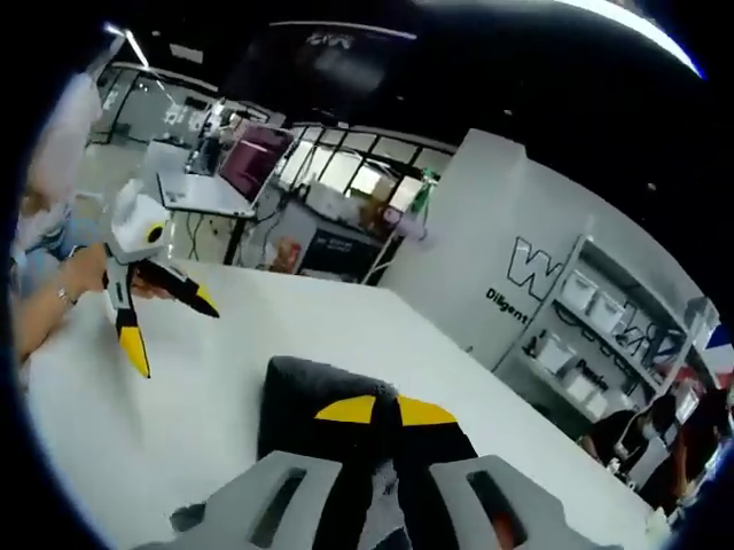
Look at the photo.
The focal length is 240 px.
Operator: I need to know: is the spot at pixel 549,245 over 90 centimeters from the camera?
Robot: yes
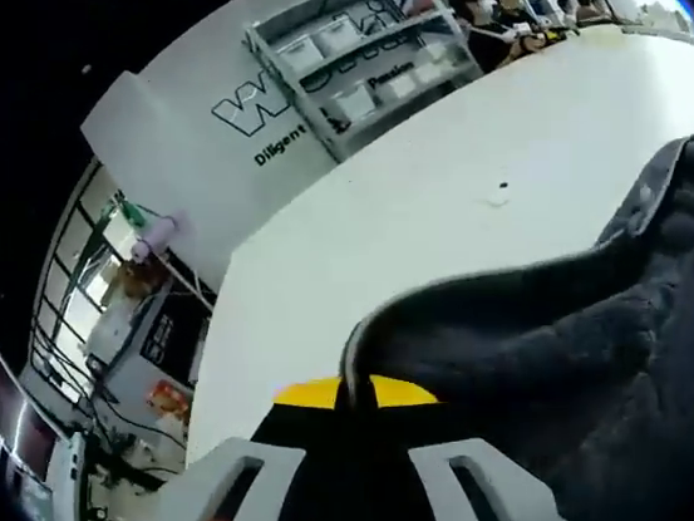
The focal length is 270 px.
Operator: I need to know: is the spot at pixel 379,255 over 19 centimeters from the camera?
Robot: yes
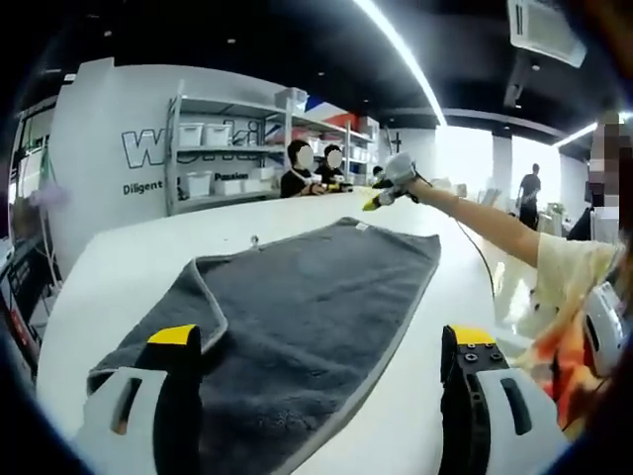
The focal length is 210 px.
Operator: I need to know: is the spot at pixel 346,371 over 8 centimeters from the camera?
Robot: yes
